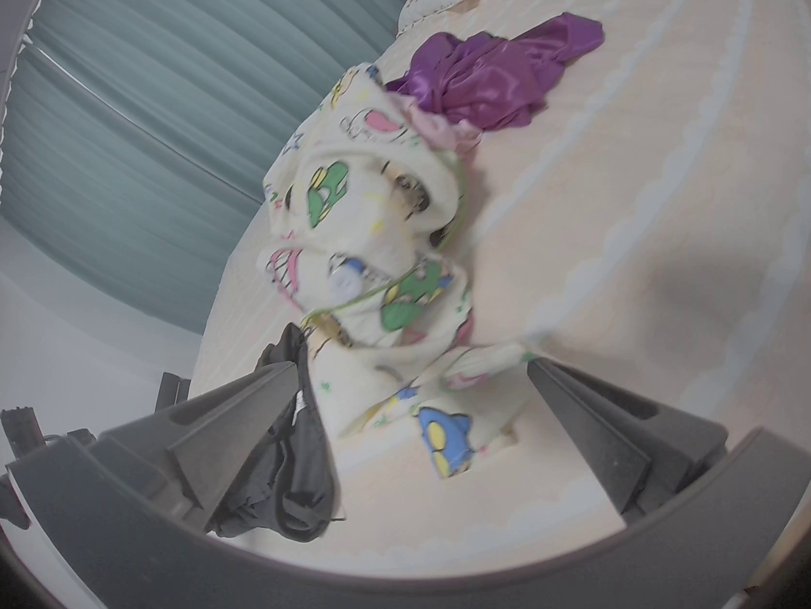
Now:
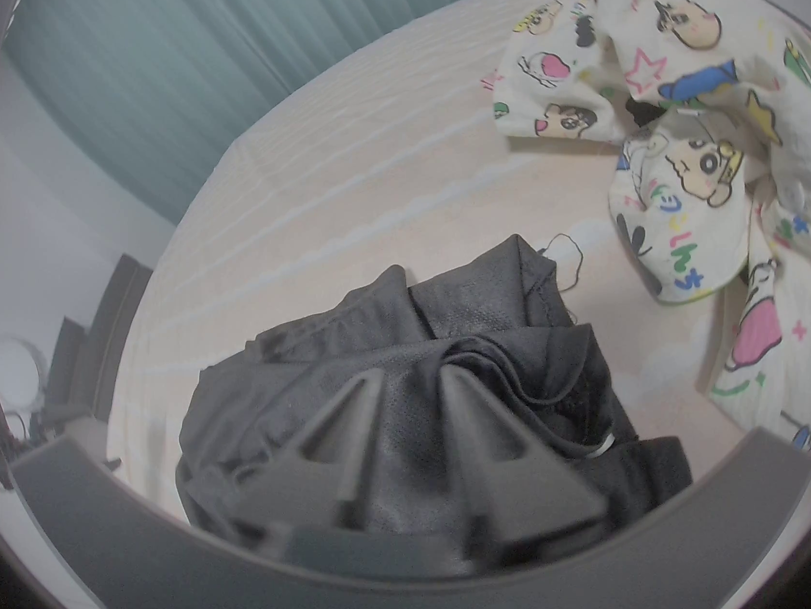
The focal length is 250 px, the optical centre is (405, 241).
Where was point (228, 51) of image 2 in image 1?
[201, 184]
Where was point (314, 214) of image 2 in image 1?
[258, 320]
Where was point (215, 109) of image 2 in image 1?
[207, 233]
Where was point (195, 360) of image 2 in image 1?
hidden
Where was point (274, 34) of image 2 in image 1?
[232, 160]
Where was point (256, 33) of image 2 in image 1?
[218, 164]
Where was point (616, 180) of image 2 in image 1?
[329, 279]
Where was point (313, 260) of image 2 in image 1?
[257, 346]
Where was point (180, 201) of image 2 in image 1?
[202, 315]
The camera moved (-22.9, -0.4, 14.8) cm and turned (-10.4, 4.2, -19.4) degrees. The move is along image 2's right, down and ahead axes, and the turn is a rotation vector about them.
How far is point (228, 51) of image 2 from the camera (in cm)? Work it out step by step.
Match in image 1: (201, 184)
Lens distortion: too large to triangulate
Depth: about 95.6 cm
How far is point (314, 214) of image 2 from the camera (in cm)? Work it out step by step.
Match in image 1: (258, 320)
Lens distortion: too large to triangulate
Depth: about 25.5 cm
